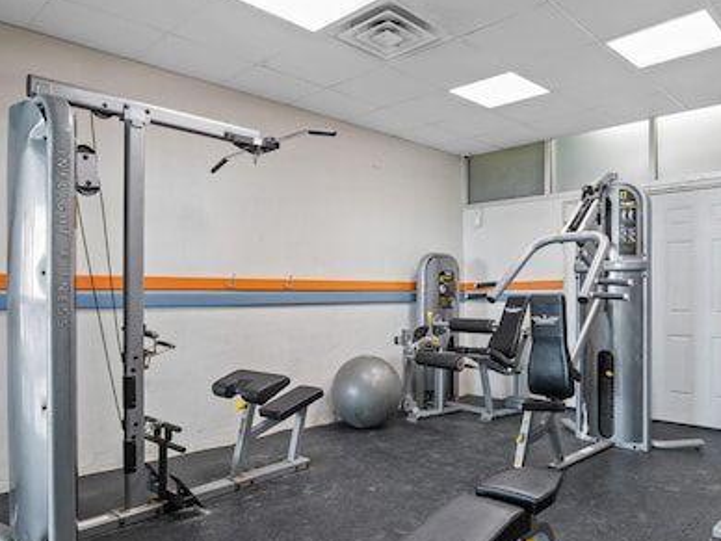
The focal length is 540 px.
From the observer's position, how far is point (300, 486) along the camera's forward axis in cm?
325

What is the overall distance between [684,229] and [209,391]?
4.21 meters

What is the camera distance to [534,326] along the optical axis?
11.8 ft

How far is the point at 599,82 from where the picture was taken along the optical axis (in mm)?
4090

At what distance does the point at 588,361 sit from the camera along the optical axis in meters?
4.15

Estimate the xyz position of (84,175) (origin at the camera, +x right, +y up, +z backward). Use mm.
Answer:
(-1232, 418, -2517)

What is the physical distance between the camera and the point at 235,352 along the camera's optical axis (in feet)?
14.0

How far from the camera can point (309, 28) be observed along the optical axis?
11.0 feet

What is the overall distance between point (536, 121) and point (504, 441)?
9.55ft

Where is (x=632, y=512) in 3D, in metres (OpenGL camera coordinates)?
(1.46, -1.29, -2.77)

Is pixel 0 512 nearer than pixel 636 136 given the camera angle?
Yes

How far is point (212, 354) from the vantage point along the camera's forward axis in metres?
4.13

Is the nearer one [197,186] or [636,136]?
[197,186]

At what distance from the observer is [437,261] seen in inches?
217

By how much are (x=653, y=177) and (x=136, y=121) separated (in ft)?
14.0

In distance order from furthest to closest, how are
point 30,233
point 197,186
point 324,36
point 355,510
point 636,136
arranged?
point 636,136 → point 197,186 → point 324,36 → point 355,510 → point 30,233

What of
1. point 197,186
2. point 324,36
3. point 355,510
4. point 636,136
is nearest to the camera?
point 355,510

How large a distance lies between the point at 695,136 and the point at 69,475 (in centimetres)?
515

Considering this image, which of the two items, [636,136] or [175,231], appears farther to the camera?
[636,136]

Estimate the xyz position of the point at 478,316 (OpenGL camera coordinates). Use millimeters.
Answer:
(1348, -538, -6081)

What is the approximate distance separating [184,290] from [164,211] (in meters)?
0.58

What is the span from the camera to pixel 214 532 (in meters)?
2.63

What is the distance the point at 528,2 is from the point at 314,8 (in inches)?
46.8
